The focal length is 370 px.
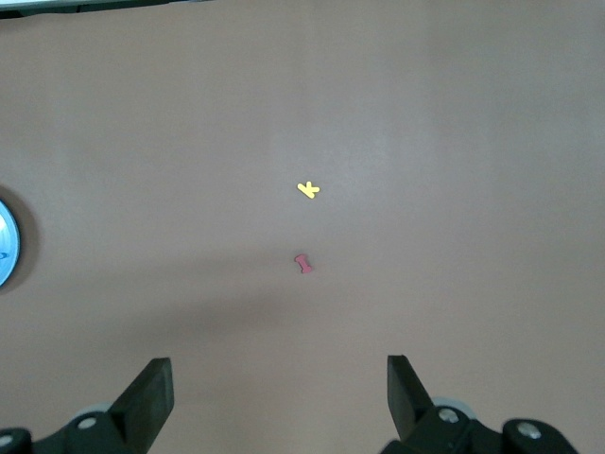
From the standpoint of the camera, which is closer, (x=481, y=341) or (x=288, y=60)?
(x=288, y=60)

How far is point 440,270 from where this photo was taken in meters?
0.636

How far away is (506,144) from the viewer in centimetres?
62.6

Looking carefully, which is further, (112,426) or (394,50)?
(394,50)

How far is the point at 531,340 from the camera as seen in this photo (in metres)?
0.649

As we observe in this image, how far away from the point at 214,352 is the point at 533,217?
605 mm

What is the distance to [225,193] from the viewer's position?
0.618 m

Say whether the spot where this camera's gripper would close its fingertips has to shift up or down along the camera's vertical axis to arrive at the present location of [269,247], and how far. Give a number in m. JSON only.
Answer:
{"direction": "up", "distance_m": 0.028}

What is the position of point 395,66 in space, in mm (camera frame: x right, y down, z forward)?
(153, -272, 612)

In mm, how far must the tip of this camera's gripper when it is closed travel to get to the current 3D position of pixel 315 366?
511

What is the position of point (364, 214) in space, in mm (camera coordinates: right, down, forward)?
(102, -24, 626)

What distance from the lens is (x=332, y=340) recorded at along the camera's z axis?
63.8 centimetres

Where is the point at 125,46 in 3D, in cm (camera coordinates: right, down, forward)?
(-29.6, -30.0, 59.8)

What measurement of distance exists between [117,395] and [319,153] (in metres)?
0.547

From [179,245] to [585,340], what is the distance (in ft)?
2.425

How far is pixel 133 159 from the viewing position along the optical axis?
610 millimetres

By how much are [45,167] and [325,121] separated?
47.5cm

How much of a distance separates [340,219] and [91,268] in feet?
1.421

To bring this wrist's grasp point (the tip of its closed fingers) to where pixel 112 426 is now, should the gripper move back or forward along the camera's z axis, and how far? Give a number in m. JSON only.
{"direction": "back", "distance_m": 0.060}

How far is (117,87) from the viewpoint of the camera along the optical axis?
0.602 m

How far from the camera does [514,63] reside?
61.7 cm

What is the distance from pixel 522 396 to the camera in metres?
0.655

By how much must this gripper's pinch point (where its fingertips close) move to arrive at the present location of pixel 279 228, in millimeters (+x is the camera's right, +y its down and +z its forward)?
(-32, -60, 460)

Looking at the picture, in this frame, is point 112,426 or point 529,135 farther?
point 529,135

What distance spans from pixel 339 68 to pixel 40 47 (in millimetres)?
493
